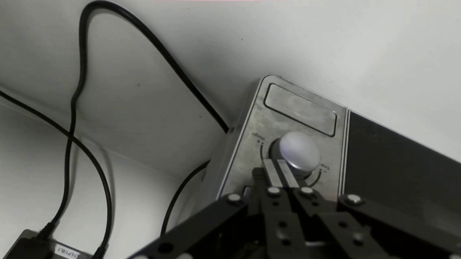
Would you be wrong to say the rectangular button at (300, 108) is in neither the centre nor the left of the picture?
no
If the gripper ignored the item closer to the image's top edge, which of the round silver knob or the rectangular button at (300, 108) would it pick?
the round silver knob
